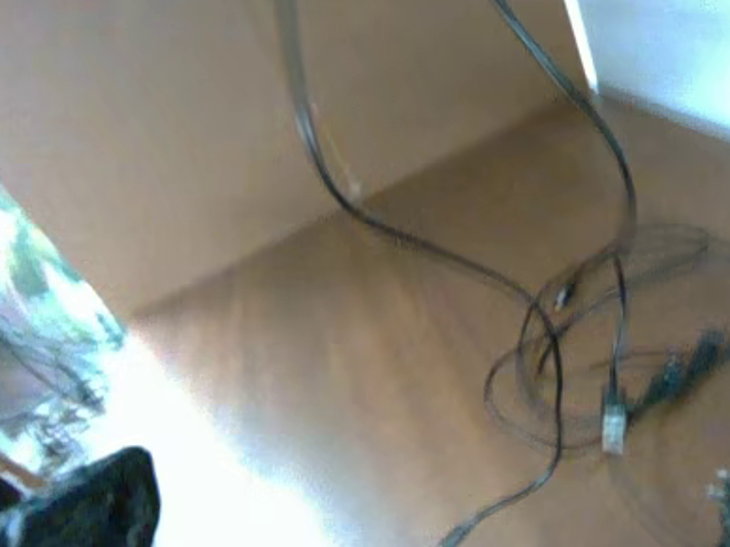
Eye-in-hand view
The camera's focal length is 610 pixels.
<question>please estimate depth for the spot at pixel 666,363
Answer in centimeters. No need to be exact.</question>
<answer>44 centimeters</answer>
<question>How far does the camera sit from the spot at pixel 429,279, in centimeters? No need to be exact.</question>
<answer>69 centimeters</answer>
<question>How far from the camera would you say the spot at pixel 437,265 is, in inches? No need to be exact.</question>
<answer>28 inches</answer>
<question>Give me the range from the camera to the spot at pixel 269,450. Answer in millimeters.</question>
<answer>574 millimeters</answer>
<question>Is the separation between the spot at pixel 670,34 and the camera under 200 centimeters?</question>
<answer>Yes</answer>
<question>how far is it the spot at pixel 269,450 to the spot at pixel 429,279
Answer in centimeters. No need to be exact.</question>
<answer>25 centimeters</answer>
